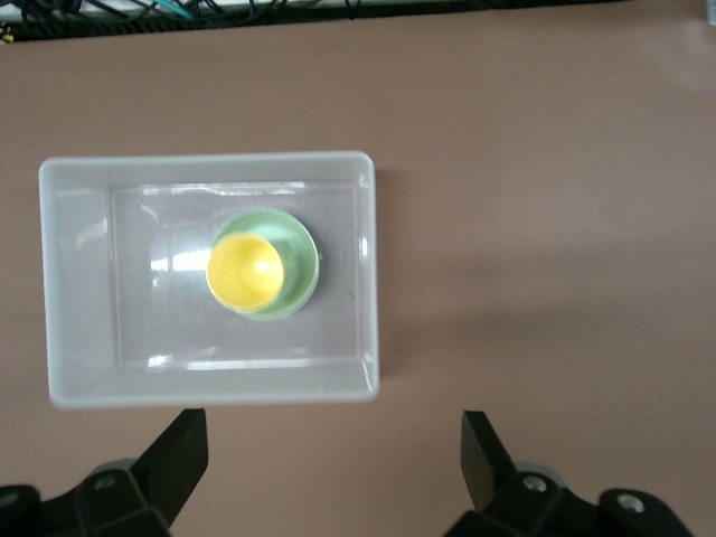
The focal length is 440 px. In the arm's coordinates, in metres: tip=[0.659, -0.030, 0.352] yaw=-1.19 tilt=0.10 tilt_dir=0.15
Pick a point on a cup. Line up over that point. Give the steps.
Cup: pixel (244, 273)
Spot straight below the gripper: (347, 328)
Offset right in the image: about -0.104 m
Offset up in the image: about 0.066 m
Image right, in the arm's axes = (cos(yaw), sin(yaw)) = (cos(-1.19), sin(-1.19)) = (0.372, -0.928)
Image up, in the arm's axes = (-sin(yaw), cos(yaw)) = (0.928, 0.372)
Move = offset right * image right + offset up * image up = -0.104 * (0.372, -0.928) + 0.066 * (0.928, 0.372) = (0.023, 0.121) m
New position = tip + move = (0.659, -0.030) + (0.023, 0.121) = (0.682, 0.091) m
Length of the move = sqrt(0.023^2 + 0.121^2) = 0.123 m
Lined up before the move (within 0.02 m)? 0.123 >= 0.02, so no
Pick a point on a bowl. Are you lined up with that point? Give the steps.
Bowl: pixel (294, 263)
Spot straight below the gripper: (347, 328)
Offset right in the image: about -0.053 m
Offset up in the image: about 0.076 m
Image right, in the arm's axes = (cos(yaw), sin(yaw)) = (cos(-1.19), sin(-1.19)) = (0.372, -0.928)
Image up, in the arm's axes = (-sin(yaw), cos(yaw)) = (0.928, 0.372)
Move = offset right * image right + offset up * image up = -0.053 * (0.372, -0.928) + 0.076 * (0.928, 0.372) = (0.051, 0.077) m
New position = tip + move = (0.659, -0.030) + (0.051, 0.077) = (0.710, 0.047) m
Length of the move = sqrt(0.051^2 + 0.077^2) = 0.092 m
Lined up (within 0.02 m)? 0.092 >= 0.02, so no
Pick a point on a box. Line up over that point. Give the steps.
Box: pixel (79, 280)
Spot straight below the gripper: (347, 328)
Offset right in the image: about -0.283 m
Offset up in the image: about 0.063 m
Image right, in the arm's axes = (cos(yaw), sin(yaw)) = (cos(-1.19), sin(-1.19)) = (0.372, -0.928)
Image up, in the arm's axes = (-sin(yaw), cos(yaw)) = (0.928, 0.372)
Move = offset right * image right + offset up * image up = -0.283 * (0.372, -0.928) + 0.063 * (0.928, 0.372) = (-0.047, 0.286) m
New position = tip + move = (0.659, -0.030) + (-0.047, 0.286) = (0.612, 0.256) m
Length of the move = sqrt((-0.047)^2 + 0.286^2) = 0.290 m
Lined up before the move (within 0.02 m)? 0.290 >= 0.02, so no
